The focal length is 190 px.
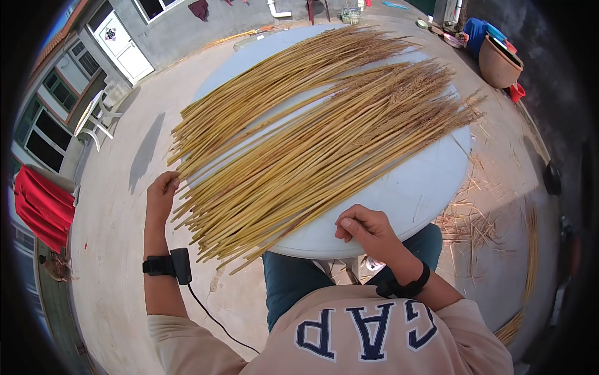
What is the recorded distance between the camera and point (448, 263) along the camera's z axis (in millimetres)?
813

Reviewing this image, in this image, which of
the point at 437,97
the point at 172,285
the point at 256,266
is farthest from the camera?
the point at 256,266

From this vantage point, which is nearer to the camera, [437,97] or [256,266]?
[437,97]

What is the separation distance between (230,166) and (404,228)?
376 millimetres

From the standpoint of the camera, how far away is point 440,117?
352 mm

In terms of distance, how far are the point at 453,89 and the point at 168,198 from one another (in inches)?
31.35

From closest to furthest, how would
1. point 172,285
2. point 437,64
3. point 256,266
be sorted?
point 172,285 → point 437,64 → point 256,266

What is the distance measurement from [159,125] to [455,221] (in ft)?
8.86

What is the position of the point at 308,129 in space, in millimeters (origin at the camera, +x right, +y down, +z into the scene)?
(17, -118, 393)

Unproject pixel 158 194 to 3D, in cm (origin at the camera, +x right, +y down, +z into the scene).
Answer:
(-26.8, 1.8, 28.7)

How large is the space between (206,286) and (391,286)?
109.8 centimetres

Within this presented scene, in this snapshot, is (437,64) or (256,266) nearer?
(437,64)

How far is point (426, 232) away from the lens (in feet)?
1.62

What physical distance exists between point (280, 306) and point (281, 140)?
1.372 ft

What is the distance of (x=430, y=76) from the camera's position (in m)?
0.39

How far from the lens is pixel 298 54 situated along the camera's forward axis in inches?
19.64

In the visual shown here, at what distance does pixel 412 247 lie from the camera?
18.88 inches

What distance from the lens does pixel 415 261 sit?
26.3 cm

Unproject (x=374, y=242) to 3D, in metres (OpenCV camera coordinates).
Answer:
(0.109, 0.084, 0.260)

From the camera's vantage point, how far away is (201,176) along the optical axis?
41.9cm

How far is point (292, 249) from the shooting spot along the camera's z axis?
0.33 m

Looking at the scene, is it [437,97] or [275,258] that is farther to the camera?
[275,258]

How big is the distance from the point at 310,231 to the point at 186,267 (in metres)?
0.24
